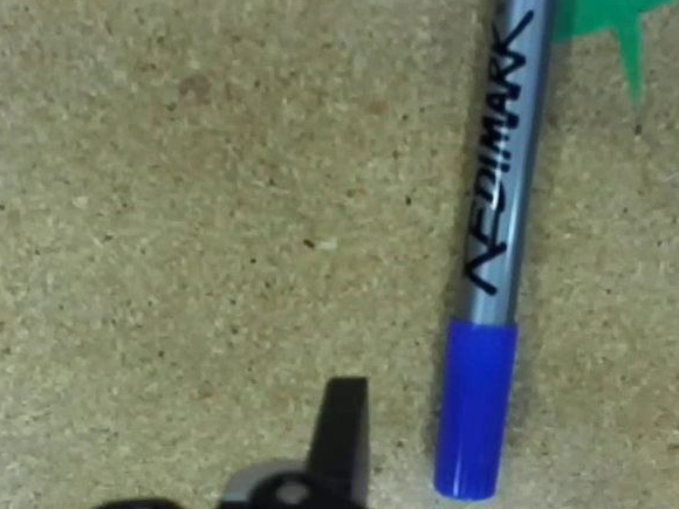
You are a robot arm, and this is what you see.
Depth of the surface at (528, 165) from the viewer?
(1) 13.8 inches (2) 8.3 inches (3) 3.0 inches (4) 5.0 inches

2

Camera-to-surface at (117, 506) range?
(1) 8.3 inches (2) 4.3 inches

2

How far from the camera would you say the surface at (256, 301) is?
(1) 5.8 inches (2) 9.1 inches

2

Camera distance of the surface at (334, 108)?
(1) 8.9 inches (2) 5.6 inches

1

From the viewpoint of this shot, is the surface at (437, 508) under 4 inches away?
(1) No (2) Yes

1

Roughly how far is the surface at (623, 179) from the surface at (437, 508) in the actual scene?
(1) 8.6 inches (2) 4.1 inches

2

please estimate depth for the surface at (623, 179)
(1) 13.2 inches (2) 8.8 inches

2

